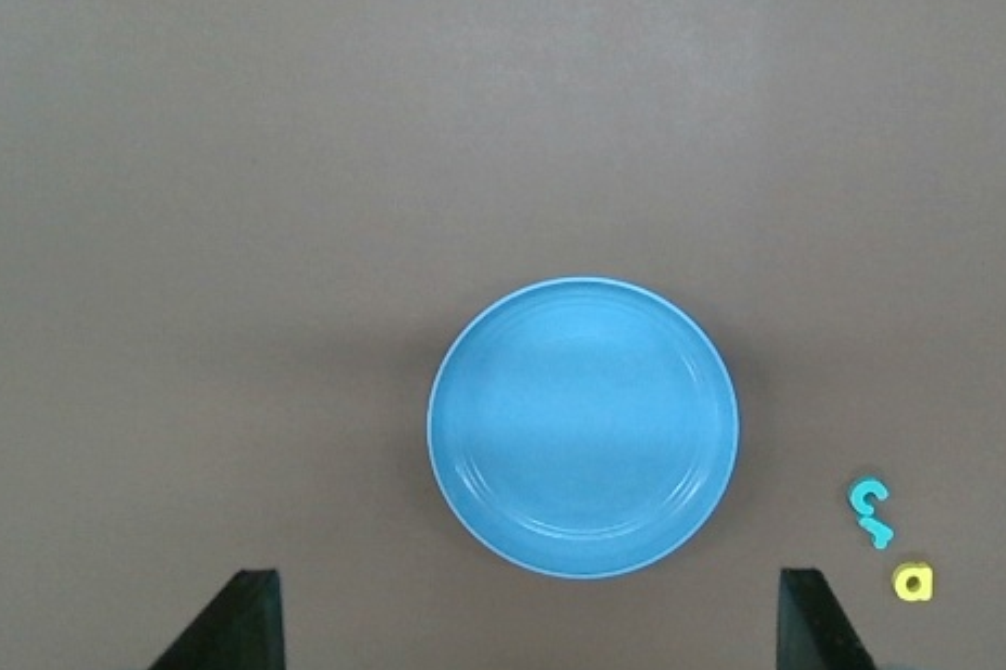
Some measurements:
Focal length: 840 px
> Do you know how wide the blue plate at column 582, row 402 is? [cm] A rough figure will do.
20 cm
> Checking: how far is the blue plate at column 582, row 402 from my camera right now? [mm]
556 mm
